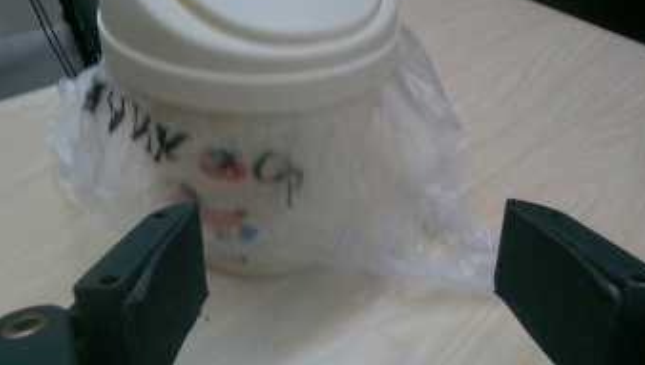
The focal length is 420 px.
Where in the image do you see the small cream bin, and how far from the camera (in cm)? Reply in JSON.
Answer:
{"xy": [250, 113], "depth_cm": 15.6}

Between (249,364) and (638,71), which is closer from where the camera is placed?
(249,364)

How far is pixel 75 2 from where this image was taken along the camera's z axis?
976 millimetres

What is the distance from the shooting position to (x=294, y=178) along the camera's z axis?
183 millimetres

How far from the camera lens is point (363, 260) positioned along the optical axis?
233mm

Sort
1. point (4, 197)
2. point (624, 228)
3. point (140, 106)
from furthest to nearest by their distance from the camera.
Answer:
point (624, 228)
point (4, 197)
point (140, 106)

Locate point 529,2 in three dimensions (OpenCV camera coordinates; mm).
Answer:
(285, -247, 585)

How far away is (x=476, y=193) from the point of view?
0.31m

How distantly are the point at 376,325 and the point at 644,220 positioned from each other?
22.5 cm

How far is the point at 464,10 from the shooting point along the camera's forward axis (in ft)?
1.80

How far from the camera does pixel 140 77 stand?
6.11 inches

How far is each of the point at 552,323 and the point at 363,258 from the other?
0.16 metres

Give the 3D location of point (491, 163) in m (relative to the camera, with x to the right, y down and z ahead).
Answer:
(0.136, -0.015, 0.338)

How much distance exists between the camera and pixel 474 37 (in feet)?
1.62

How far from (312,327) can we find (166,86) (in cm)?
14.7

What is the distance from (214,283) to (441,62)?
33.9 centimetres

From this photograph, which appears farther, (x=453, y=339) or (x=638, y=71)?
(x=638, y=71)

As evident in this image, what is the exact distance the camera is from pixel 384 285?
0.818 feet

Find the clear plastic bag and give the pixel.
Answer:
[401,199]
